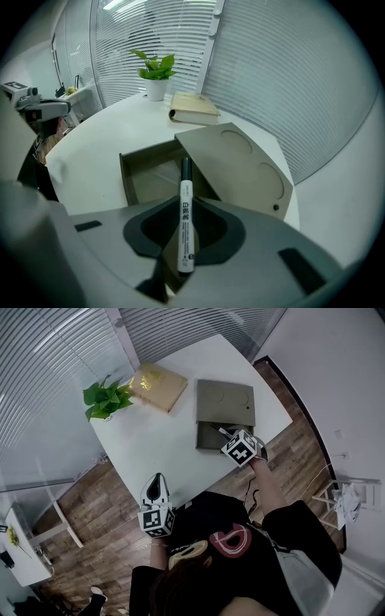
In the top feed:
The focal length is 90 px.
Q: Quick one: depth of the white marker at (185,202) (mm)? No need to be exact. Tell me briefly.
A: Close to 109 mm.
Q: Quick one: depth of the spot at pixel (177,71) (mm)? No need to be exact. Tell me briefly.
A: Close to 370 mm.
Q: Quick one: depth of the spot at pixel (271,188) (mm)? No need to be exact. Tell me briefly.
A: Close to 130 mm.
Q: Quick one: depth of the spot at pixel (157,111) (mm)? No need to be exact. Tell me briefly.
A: Close to 308 mm.
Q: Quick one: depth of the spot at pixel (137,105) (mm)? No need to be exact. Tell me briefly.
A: Close to 325 mm.
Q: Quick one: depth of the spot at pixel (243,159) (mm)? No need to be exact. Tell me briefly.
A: Close to 163 mm.
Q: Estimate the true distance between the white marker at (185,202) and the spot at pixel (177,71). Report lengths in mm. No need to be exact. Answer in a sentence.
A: The distance is about 556 mm.
